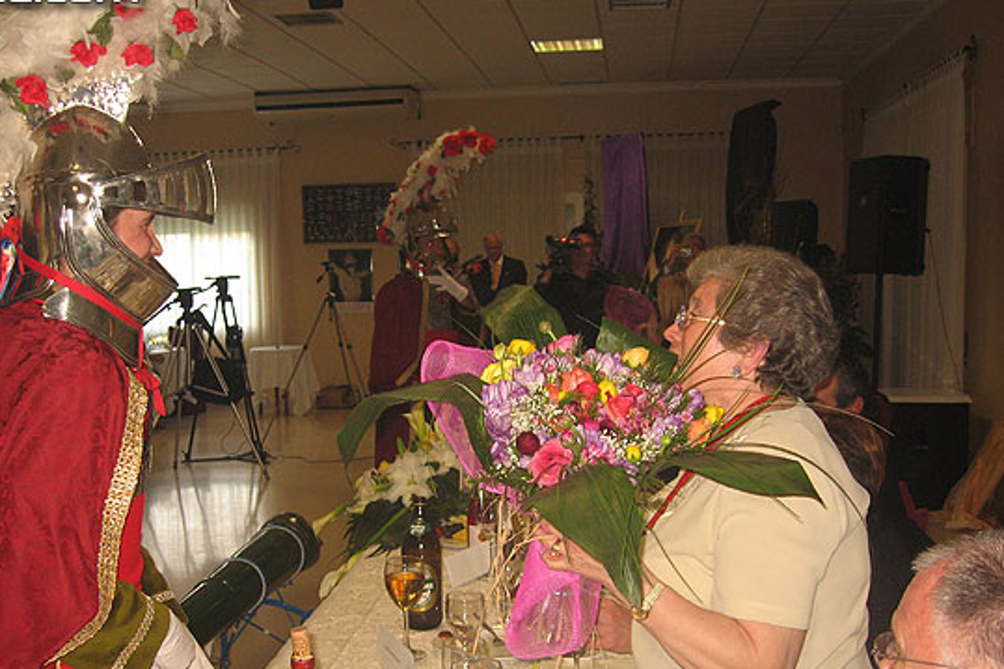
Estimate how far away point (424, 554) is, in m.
2.293
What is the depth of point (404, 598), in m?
2.094
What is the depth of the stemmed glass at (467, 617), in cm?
182.8
